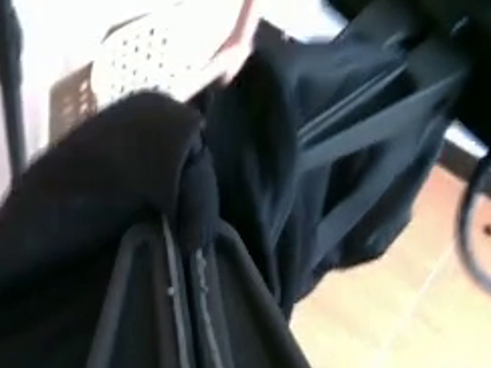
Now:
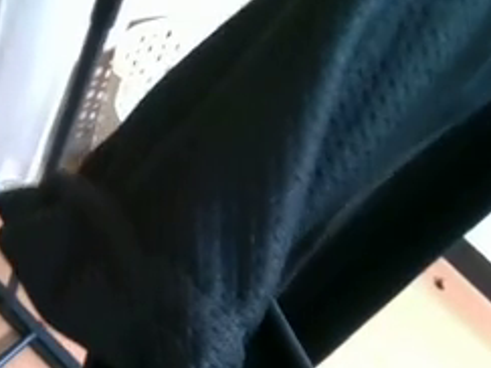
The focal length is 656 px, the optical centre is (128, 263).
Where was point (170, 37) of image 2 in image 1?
[154, 34]
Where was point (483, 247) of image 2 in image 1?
out of view
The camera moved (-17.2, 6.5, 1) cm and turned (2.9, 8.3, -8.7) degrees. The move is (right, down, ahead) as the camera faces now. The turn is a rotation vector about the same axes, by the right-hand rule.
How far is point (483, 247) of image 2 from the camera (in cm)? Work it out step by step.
In image 1: out of view, so can't triangulate
Depth by eye: about 170.5 cm
